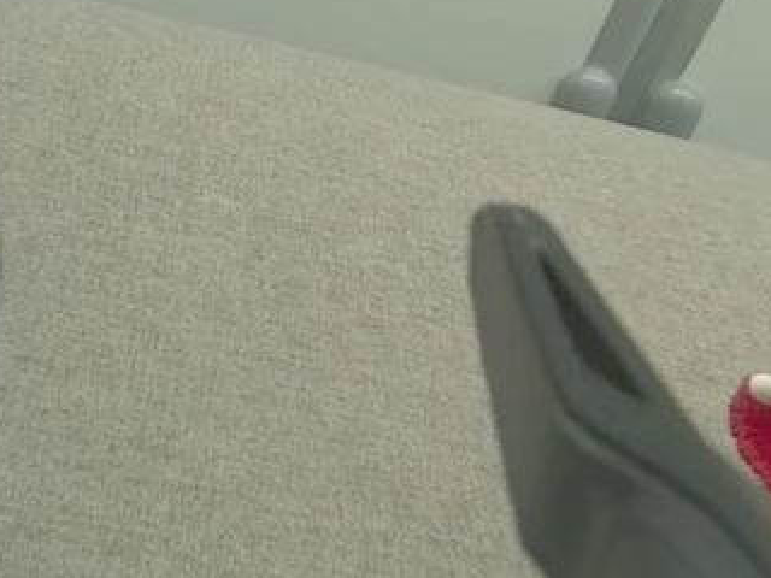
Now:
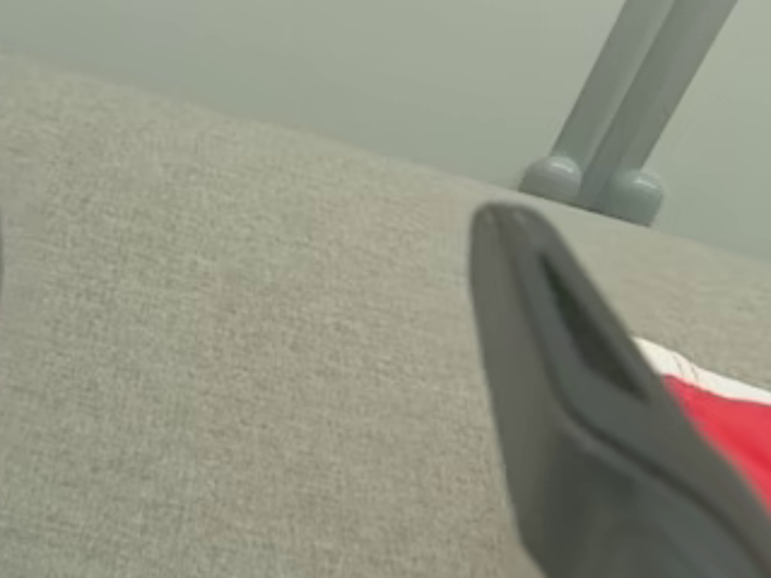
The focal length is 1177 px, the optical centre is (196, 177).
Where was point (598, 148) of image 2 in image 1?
[635, 56]
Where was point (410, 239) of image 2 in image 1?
[453, 168]
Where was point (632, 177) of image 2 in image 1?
[670, 87]
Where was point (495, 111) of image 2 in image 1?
[530, 12]
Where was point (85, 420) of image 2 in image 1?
[100, 391]
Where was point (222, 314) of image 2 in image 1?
[250, 261]
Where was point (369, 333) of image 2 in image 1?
[415, 276]
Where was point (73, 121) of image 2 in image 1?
[76, 50]
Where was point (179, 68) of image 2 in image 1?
out of view
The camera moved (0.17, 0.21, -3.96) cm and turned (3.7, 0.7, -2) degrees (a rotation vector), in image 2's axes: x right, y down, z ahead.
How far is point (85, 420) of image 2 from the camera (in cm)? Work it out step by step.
In image 1: (100, 391)
Lens distortion: small
With the camera's turn undone = (100, 391) rotated by (-3.7, -0.7, 2) degrees = (75, 467)
Disparity in y = 467 - 420 = 47 px
Pixels from centre = 467 - 177 = 290 px
Depth = (focal length * move down - pixels from centre * move ahead) / disparity = (1177 * 0.21 - 290 * (-3.96)) / 47 = (247.17 - (-1148.4)) / 47 = 1395.57 / 47 = 29.7 cm
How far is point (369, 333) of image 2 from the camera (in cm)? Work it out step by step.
In image 1: (415, 276)
Lens distortion: small
With the camera's turn undone = (415, 276) rotated by (-3.7, -0.7, 2) degrees = (397, 360)
Disparity in x = 397 - 369 = 28 px
Pixels from centre = 397 - 196 = 201 px
Depth = (focal length * move right - pixels from centre * move ahead) / disparity = (1177 * 0.17 - 201 * (-3.96)) / 28 = (200.09 - (-795.96)) / 28 = 996.05 / 28 = 35.6 cm
